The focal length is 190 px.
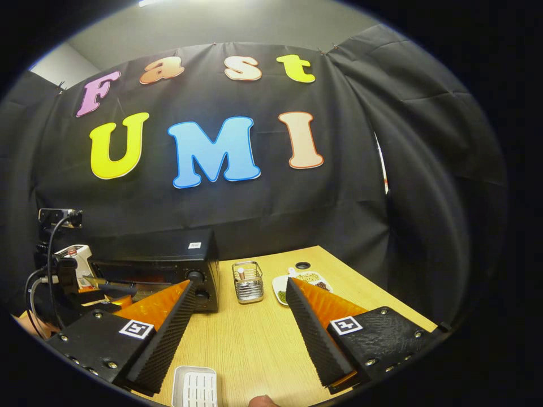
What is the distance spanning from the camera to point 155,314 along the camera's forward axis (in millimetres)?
70

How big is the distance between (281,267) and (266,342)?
339 mm

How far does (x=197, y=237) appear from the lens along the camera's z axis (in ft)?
1.517

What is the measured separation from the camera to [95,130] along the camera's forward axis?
0.470 metres

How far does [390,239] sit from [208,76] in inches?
47.99

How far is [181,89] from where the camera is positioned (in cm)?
58.7

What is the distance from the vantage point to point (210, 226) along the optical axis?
0.665 metres

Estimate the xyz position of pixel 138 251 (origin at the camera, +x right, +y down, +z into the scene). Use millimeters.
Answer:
(-321, 135, 344)

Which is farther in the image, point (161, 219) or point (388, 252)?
point (388, 252)

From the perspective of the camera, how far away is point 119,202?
1.814 ft

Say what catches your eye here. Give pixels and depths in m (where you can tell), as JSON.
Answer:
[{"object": "white slotted tray", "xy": [195, 388]}, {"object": "wire basket", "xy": [248, 281]}, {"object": "oven", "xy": [156, 263], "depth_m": 0.301}]

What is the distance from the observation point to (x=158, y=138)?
58.4 centimetres

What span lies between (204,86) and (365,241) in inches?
42.56

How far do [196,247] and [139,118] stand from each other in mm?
677

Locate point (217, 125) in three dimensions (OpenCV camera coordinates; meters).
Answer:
(-0.203, -0.357, 0.646)

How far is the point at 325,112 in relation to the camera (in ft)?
2.496

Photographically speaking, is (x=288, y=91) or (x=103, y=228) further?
(x=288, y=91)
